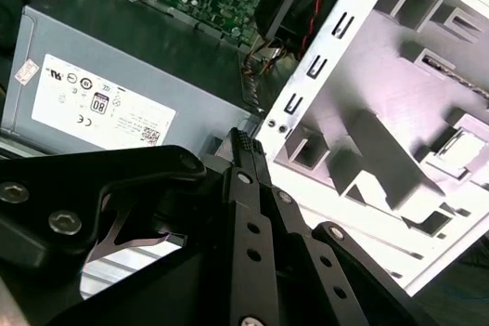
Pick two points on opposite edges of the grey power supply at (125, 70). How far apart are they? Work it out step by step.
Real size: about 14.9 cm
Endpoints: (12, 69), (239, 72)
Size in the image = sqrt((239 - 12)^2 + (72 - 69)^2) = 227 px
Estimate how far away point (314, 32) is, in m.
0.180
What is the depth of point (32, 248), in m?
0.069
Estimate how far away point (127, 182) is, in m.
0.096
